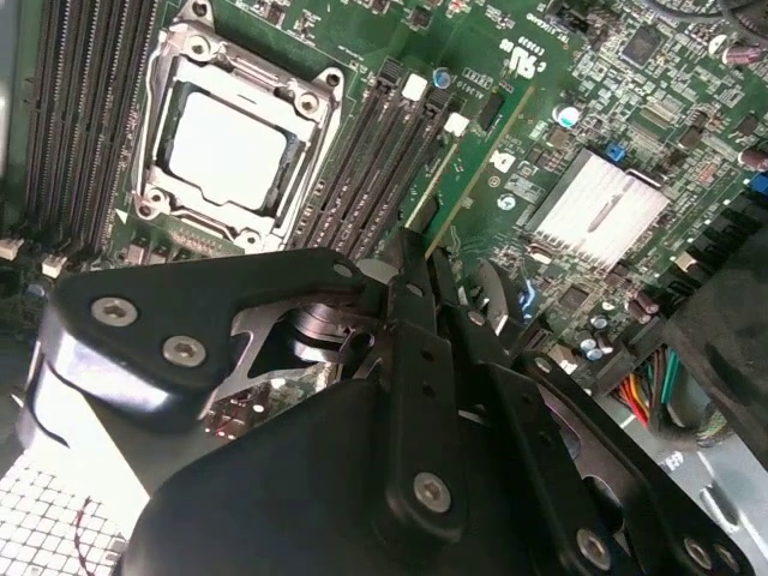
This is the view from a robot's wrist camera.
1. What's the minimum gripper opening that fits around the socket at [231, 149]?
0.075m
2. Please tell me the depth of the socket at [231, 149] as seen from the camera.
0.203m
